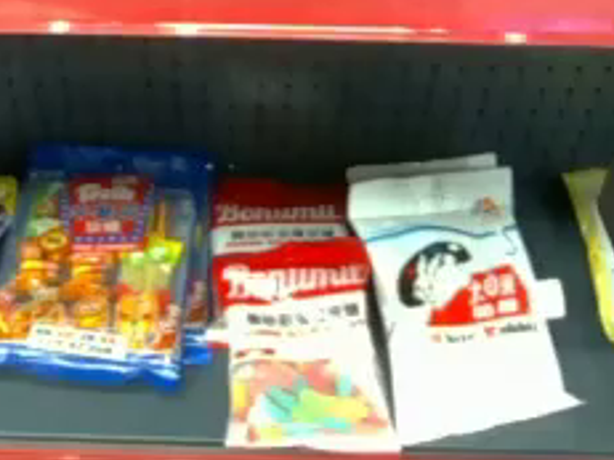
1. Say which is nearer to the lens: the spot at pixel (120, 136) or the spot at pixel (115, 424).
A. the spot at pixel (115, 424)
B. the spot at pixel (120, 136)
A.
2. Say which is nearer to the lens: the spot at pixel (59, 208) or the spot at pixel (280, 6).
A. the spot at pixel (59, 208)
B. the spot at pixel (280, 6)
B.
3. What distance is the spot at pixel (535, 362) from the camera at?
A. 114.0 cm
B. 40.7 cm
C. 190.9 cm
D. 68.1 cm
D.
4. For this image, determine the depth of the spot at pixel (243, 211).
A. 155.9 cm
B. 37.4 cm
C. 76.4 cm
D. 318.2 cm
C.
5. Along the viewing direction, how far away is the spot at pixel (352, 309)?
A. 33.3 cm
B. 134.0 cm
C. 268.9 cm
D. 66.8 cm
D.
6. Please estimate how far the spot at pixel (535, 362) lies from the spot at pixel (280, 6).
A. 204.8 cm
B. 42.7 cm
C. 121.5 cm
D. 72.1 cm
B.
7. Taking depth into account, what's the distance between the spot at pixel (59, 208) and the spot at pixel (120, 136)?
A. 47.0 cm
B. 27.5 cm
C. 9.5 cm
D. 16.1 cm
C.
